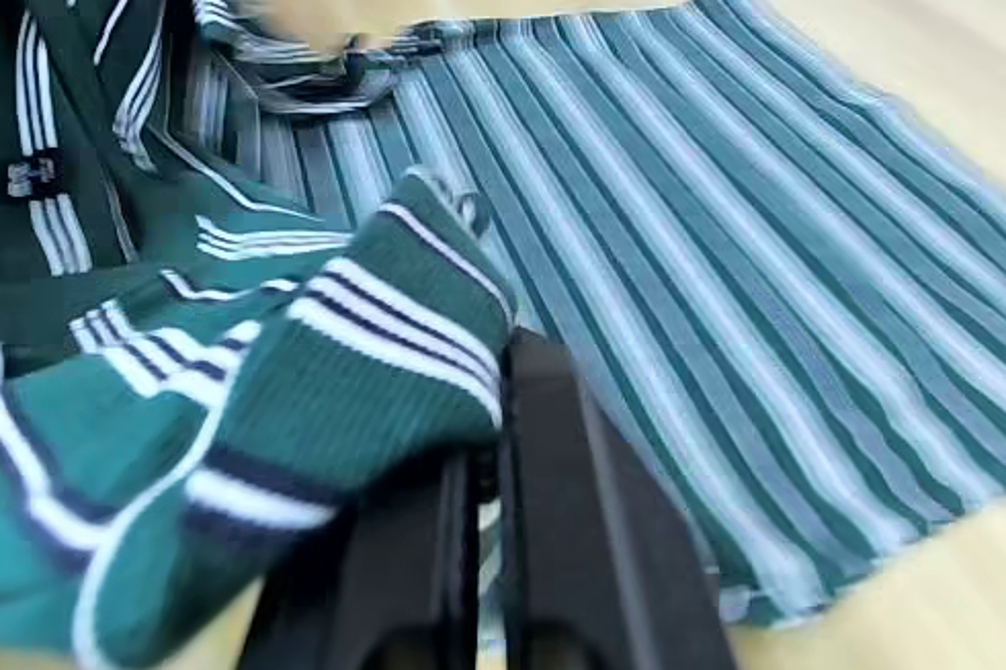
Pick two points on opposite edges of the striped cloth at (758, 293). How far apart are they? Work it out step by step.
Real span ≈ 30.0 cm
Opposite edges: (473, 23), (982, 505)
Apparent span = √((982 - 473)² + (505 - 23)²) = 701 px
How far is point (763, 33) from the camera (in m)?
0.337
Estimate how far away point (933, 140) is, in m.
0.275
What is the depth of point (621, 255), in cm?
23.5
